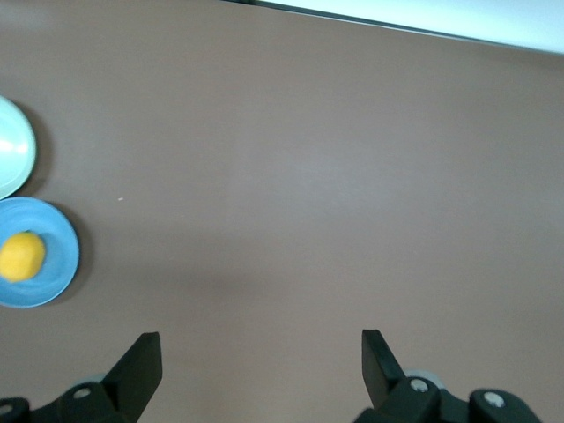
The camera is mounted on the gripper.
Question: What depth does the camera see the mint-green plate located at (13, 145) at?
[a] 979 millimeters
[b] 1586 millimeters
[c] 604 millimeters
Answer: c

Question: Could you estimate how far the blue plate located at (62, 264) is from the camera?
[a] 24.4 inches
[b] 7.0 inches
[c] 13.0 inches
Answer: a

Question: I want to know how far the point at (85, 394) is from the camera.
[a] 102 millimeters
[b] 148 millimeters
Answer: a

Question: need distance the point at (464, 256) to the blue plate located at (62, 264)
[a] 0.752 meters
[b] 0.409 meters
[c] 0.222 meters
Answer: a

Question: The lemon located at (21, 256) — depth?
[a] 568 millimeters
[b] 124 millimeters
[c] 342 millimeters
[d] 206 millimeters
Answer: a

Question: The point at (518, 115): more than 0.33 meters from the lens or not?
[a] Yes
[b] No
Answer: a

